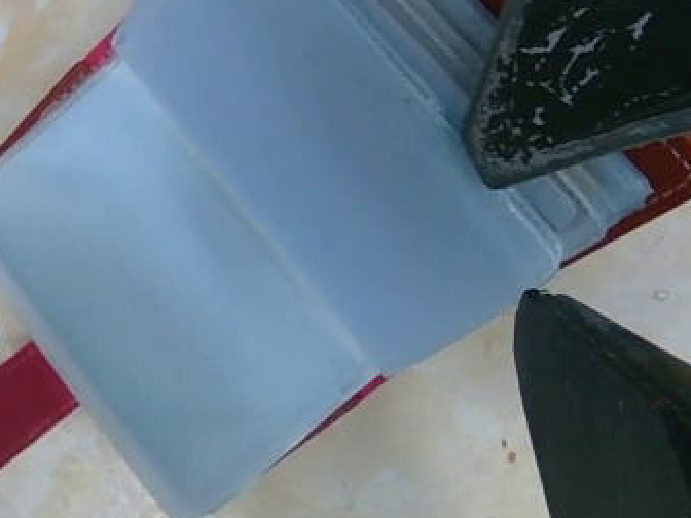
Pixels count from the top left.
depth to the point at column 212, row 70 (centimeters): 17.4
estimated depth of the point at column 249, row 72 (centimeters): 17.0
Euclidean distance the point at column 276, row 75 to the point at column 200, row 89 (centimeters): 1.9
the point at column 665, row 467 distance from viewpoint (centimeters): 10.0
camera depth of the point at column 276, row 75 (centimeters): 16.8
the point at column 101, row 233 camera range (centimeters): 19.4
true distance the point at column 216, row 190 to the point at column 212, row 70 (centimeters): 2.6
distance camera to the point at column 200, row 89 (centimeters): 17.8
